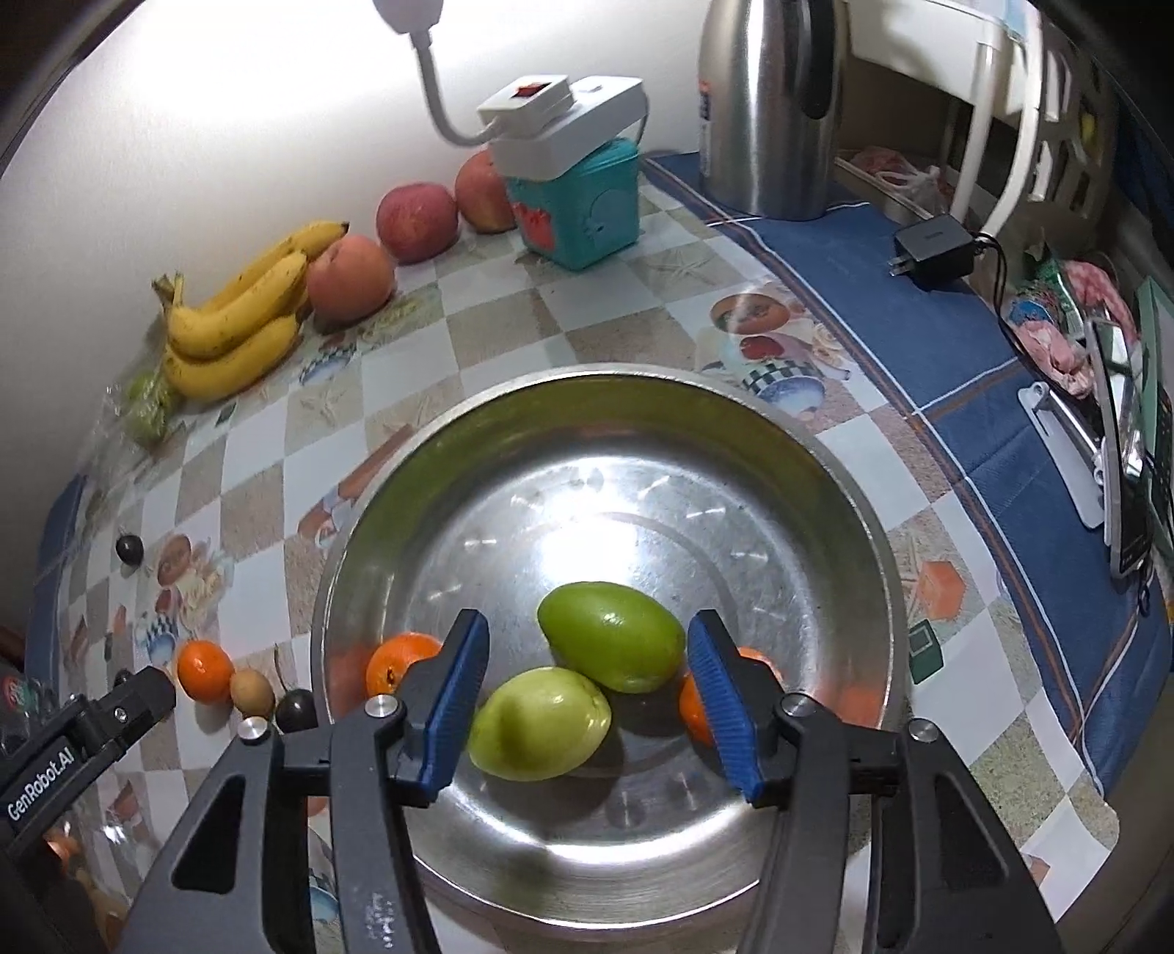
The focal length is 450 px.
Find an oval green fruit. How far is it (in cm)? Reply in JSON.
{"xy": [613, 634], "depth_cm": 14.6}
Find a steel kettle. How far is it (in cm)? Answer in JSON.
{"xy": [789, 144], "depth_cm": 25.2}
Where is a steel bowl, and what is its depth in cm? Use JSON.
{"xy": [670, 485], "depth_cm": 20.4}
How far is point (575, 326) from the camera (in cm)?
26.0
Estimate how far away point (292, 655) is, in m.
0.191
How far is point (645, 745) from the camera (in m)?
0.157
